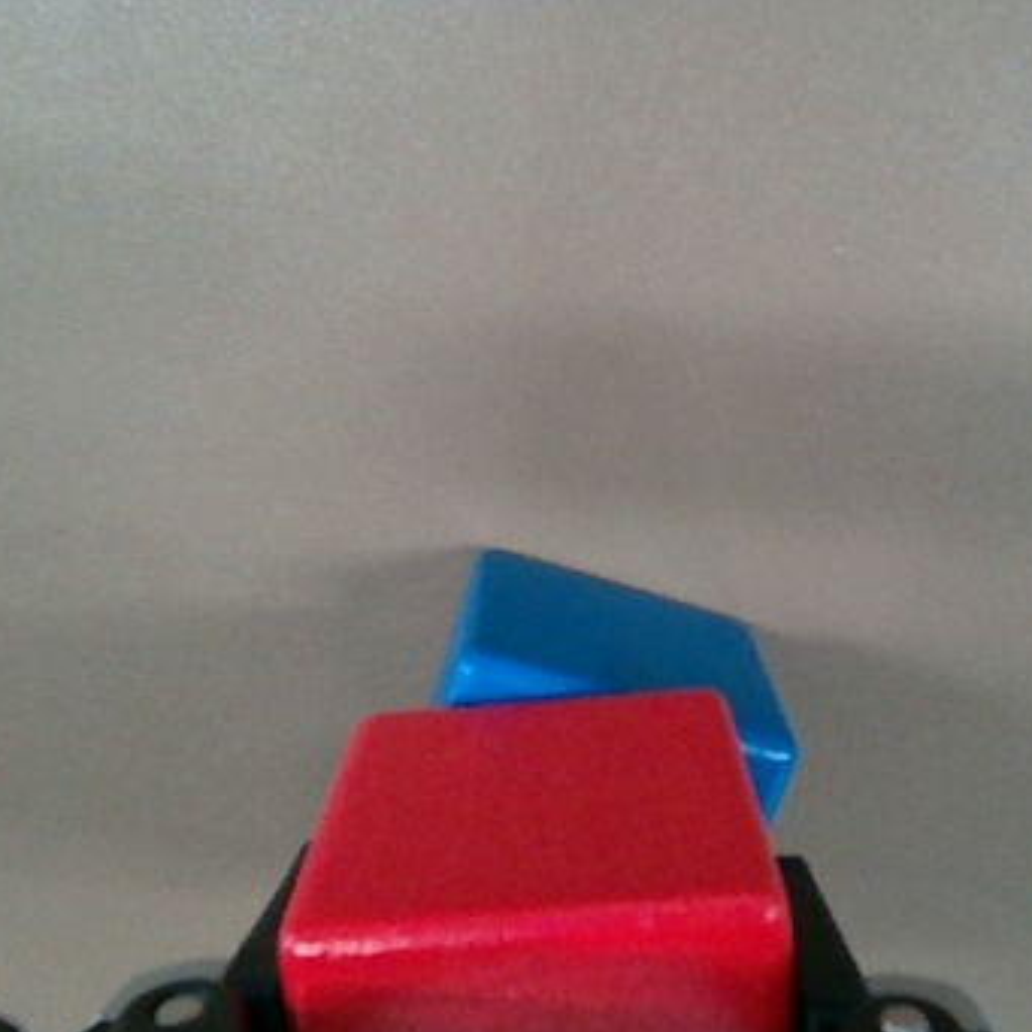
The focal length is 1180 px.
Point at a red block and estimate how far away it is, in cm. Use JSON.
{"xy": [540, 936], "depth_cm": 11.6}
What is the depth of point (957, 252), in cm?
19.3
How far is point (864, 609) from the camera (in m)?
0.207
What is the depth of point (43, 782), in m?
0.206
